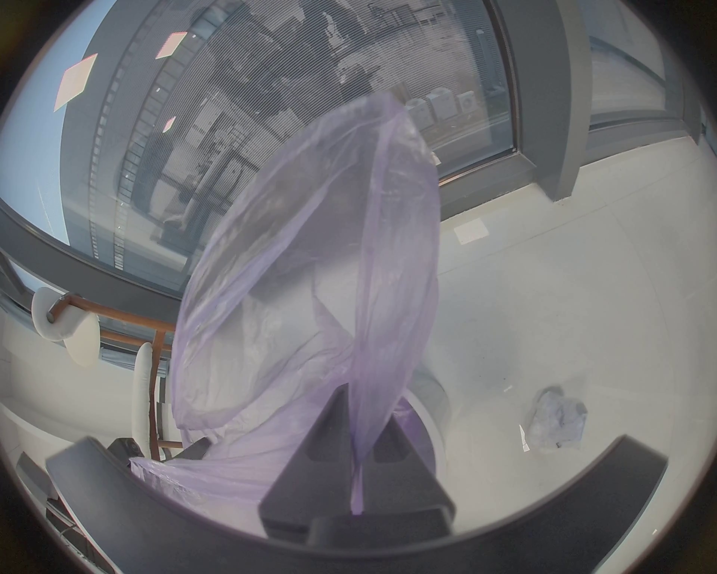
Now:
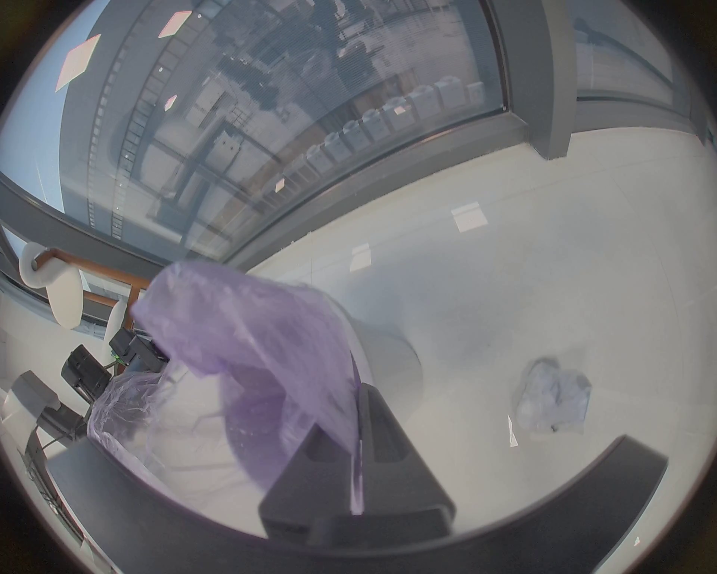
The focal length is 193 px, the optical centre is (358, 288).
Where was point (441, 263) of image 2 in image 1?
[463, 308]
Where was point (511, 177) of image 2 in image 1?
[521, 222]
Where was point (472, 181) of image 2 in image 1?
[487, 226]
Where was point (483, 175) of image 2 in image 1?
[497, 220]
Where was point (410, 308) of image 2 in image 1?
[436, 349]
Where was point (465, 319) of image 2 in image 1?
[484, 357]
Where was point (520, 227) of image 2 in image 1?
[530, 272]
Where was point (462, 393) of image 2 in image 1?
[483, 419]
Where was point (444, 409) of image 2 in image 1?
[468, 433]
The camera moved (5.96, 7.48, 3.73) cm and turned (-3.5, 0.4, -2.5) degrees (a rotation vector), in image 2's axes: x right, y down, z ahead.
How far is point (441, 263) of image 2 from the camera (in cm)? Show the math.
Same point in image 1: (463, 308)
Lens distortion: too large to triangulate
Depth by eye ≈ 34.0 cm
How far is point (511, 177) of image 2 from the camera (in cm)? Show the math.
Same point in image 1: (521, 222)
Lens distortion: too large to triangulate
Depth by eye ≈ 30.0 cm
